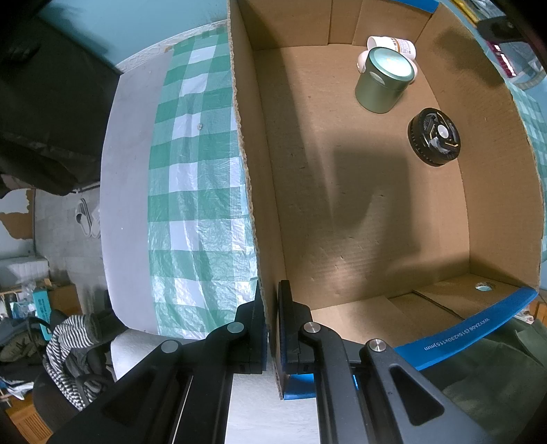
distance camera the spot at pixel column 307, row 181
18.8 cm
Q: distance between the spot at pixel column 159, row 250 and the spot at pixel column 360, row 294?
21.4 cm
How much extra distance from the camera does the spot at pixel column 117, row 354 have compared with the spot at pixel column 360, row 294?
28.4 cm
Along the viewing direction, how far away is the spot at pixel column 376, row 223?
18.5 cm
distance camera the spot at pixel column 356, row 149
18.5 cm
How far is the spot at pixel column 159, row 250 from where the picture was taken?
20.9 cm
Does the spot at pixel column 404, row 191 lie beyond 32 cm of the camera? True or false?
false
